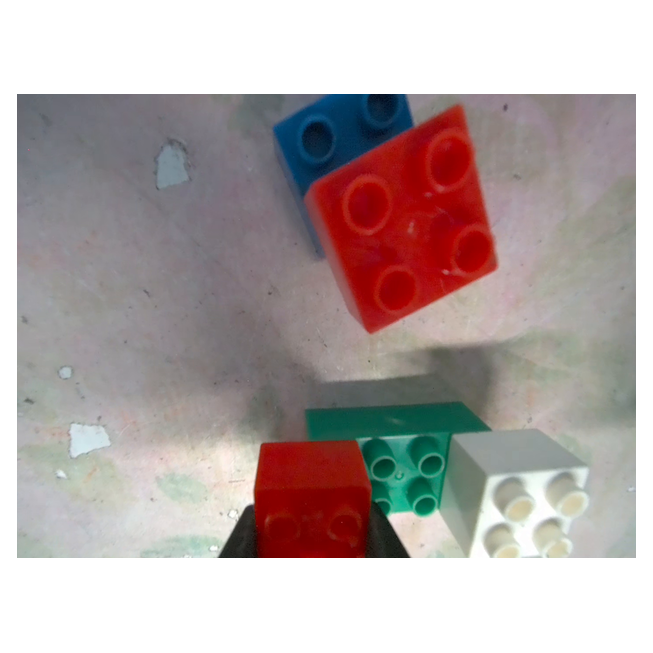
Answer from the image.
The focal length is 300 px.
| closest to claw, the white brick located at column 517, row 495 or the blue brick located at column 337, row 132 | The white brick |
